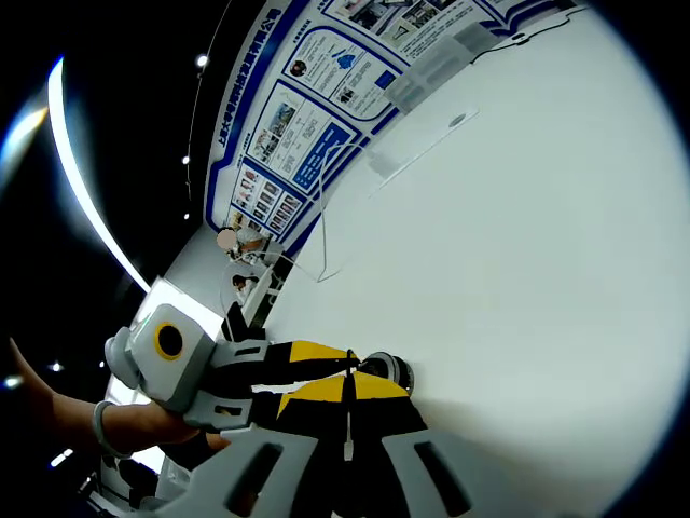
How do the spot at (243,181) and the spot at (509,222) compare, which is closer to the camera?
=> The spot at (509,222)
How far into the scene is the spot at (333,123), counting from the camera? Round it.
=> 1.9 meters
How far is the spot at (401,79) from me, looking through this camera? Round it.
=> 0.7 meters
how far the spot at (509,222) from the spot at (401,79)
Round it.
=> 0.9 meters
What's the distance to the spot at (544,275) from the camera position? Round it.
=> 0.1 meters
Camera distance of the spot at (238,164)? Round it.
=> 2.6 meters
Estimate how far from the lens the spot at (295,79) is. Round it.
=> 1.6 meters
